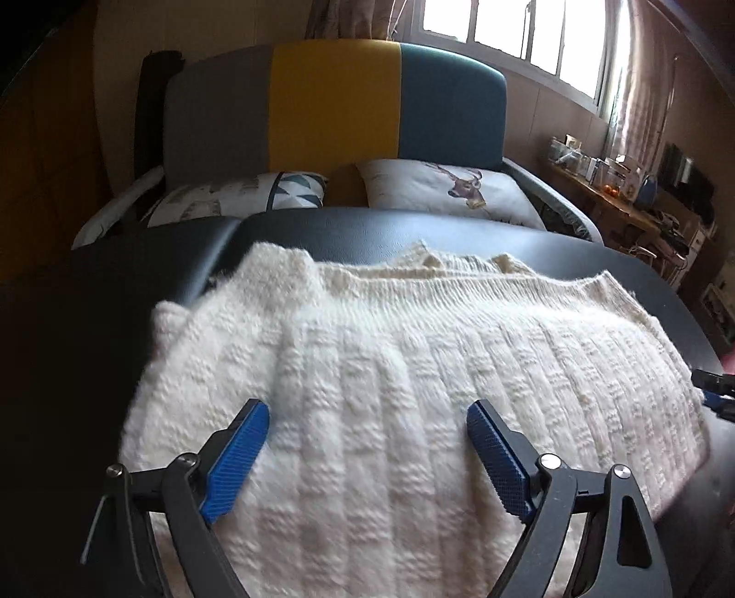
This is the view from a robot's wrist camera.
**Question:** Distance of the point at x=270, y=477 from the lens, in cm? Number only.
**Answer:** 10.2

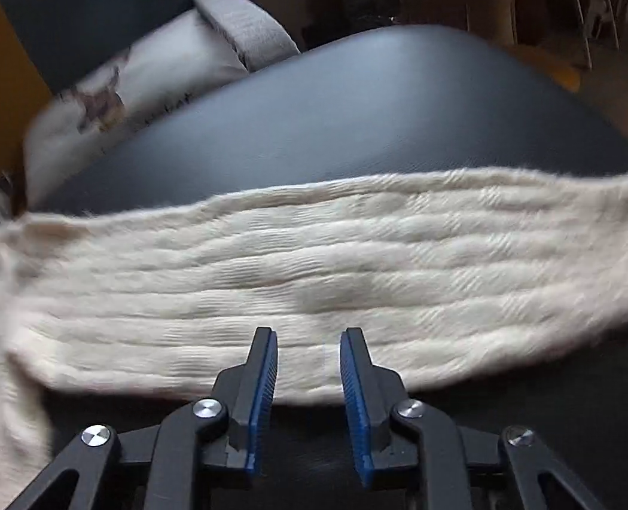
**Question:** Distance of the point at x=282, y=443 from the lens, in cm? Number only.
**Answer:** 14.1

